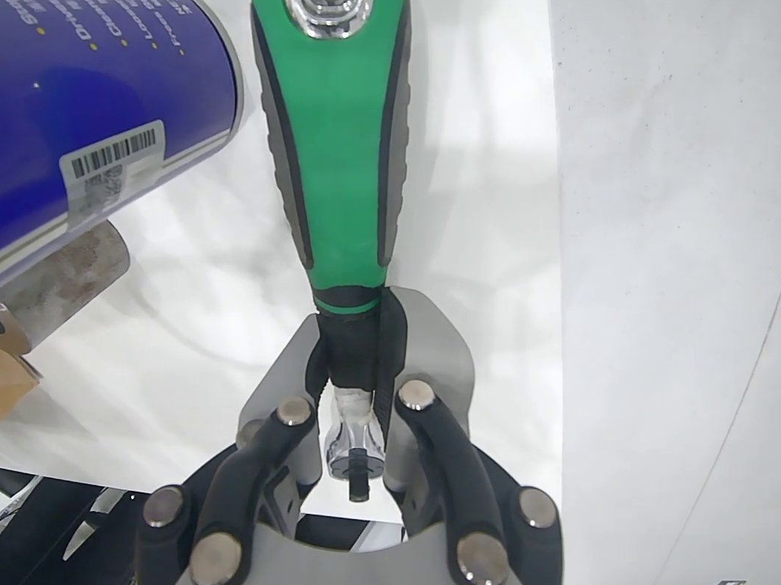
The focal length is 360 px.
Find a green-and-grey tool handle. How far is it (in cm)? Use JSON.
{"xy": [333, 56], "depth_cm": 6.0}
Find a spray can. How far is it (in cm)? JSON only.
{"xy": [52, 100], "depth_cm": 5.1}
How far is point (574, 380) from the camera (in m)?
0.923
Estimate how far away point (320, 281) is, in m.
0.096
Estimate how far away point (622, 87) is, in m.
0.541
